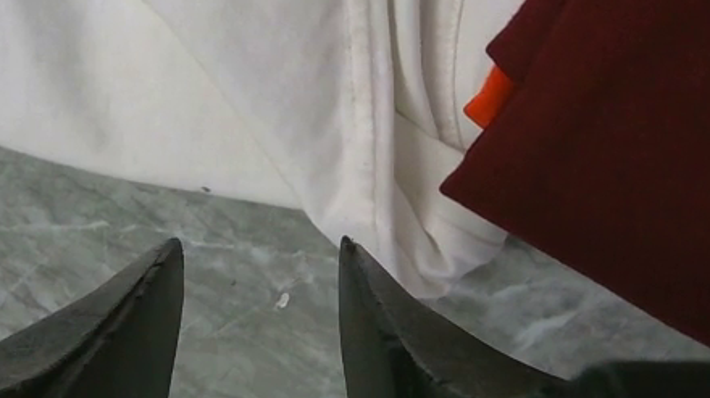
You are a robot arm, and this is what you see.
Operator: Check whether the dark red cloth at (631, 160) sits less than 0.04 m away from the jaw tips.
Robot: No.
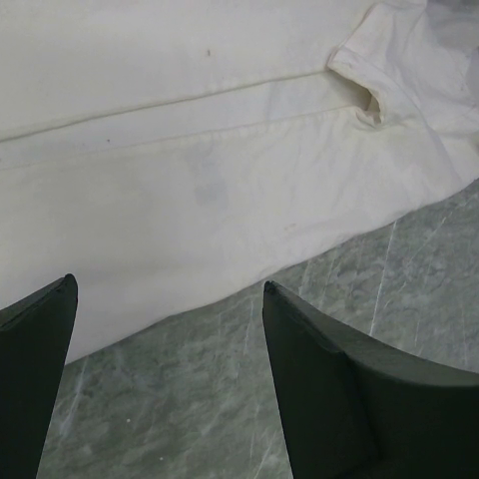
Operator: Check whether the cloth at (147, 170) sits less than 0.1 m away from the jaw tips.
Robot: No.
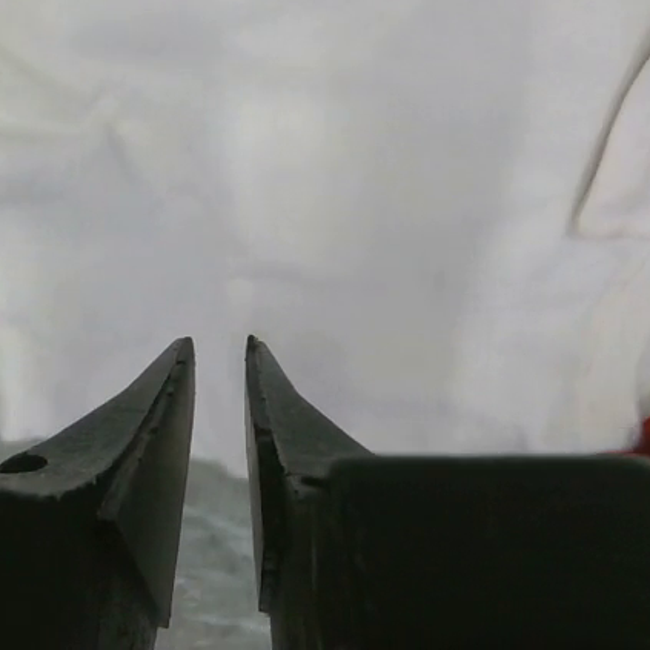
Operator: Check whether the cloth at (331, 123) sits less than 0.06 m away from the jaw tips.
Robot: No.
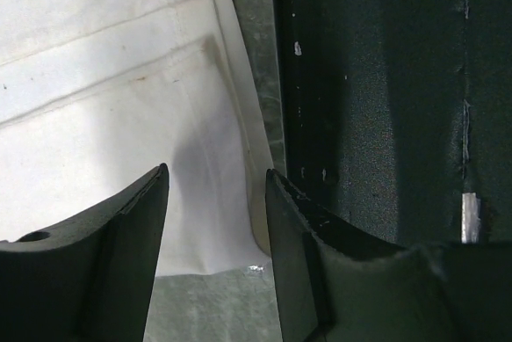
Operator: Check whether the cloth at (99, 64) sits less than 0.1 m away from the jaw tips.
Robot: Yes.
